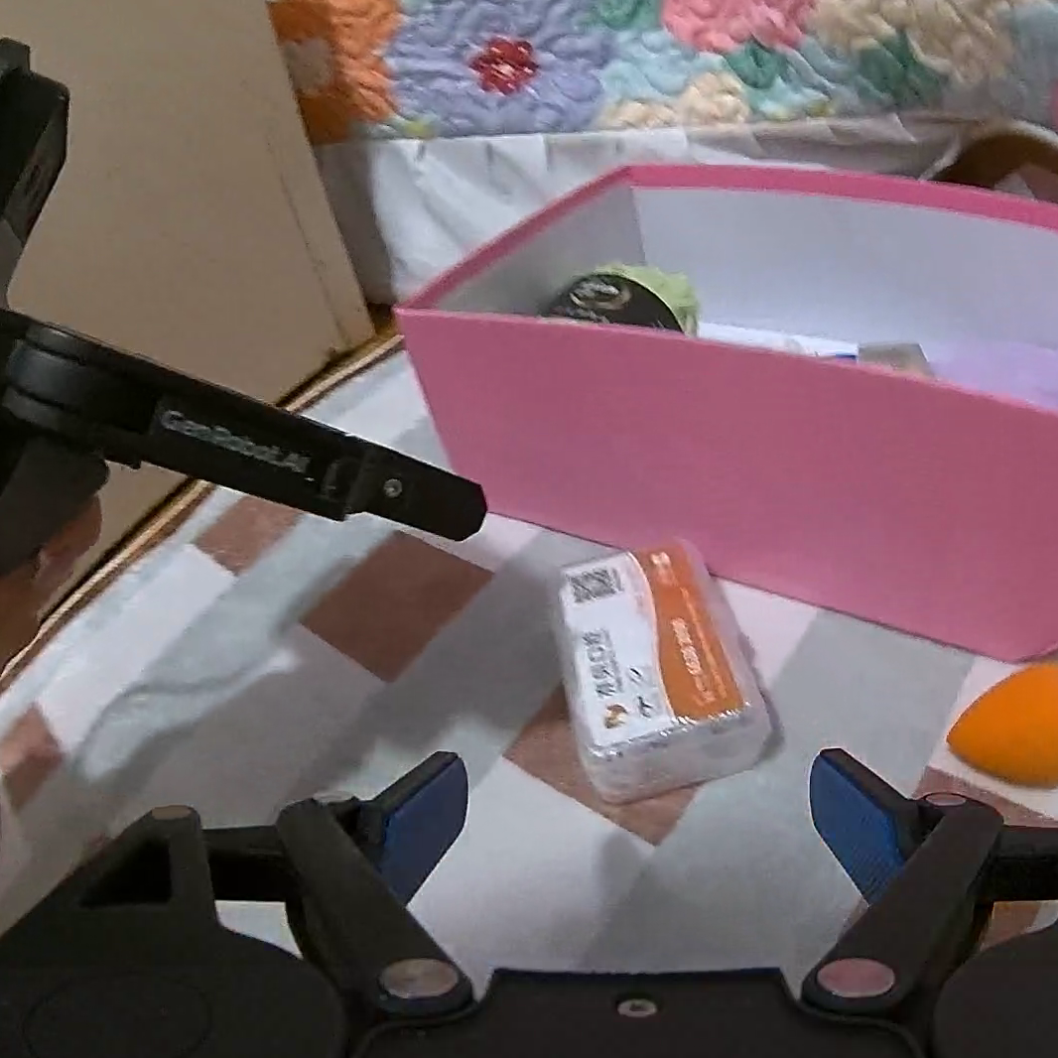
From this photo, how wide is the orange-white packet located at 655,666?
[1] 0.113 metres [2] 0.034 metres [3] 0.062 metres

3

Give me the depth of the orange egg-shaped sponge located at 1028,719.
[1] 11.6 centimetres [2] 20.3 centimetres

2

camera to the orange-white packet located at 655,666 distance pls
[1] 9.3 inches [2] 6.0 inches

1

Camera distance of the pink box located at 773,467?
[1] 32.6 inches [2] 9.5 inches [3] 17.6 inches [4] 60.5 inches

2

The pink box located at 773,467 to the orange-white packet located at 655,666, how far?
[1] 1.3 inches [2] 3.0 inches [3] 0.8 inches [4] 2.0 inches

2

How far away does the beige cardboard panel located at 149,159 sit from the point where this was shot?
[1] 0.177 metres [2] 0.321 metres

2

